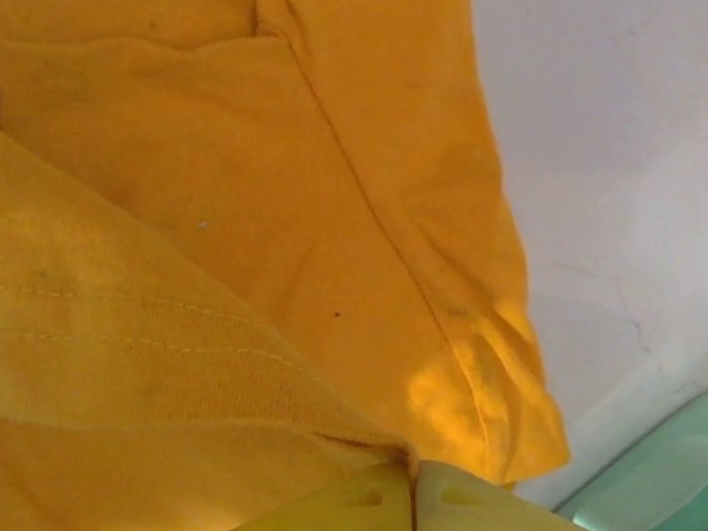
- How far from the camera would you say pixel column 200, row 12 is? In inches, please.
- 8.0 in
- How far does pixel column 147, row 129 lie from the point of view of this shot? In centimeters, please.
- 20.2 cm
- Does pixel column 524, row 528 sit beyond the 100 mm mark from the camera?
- no
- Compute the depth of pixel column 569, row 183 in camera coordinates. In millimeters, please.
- 299 mm
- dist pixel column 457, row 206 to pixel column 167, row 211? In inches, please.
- 4.5 in
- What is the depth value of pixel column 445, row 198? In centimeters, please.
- 25.7 cm
